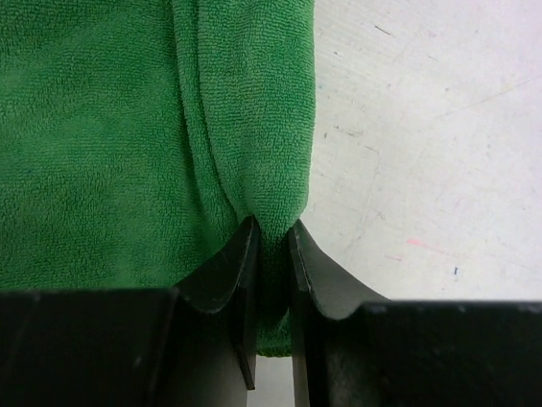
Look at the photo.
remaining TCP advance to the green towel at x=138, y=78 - 0.047m.
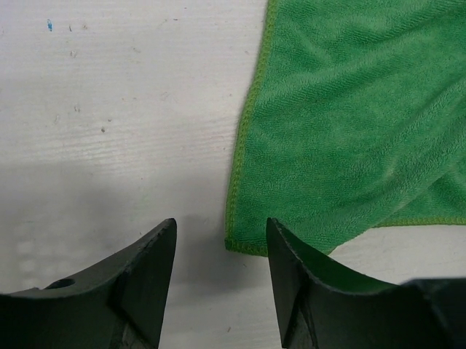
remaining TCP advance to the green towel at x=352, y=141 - 0.051m.
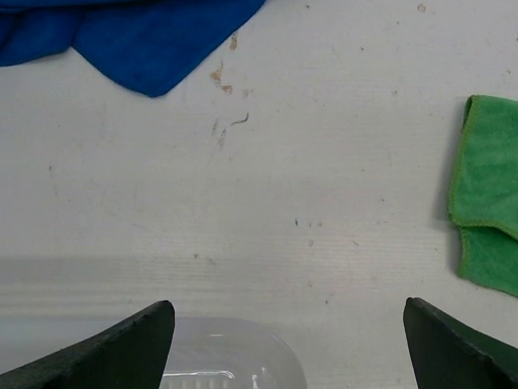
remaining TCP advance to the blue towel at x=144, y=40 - 0.236m.
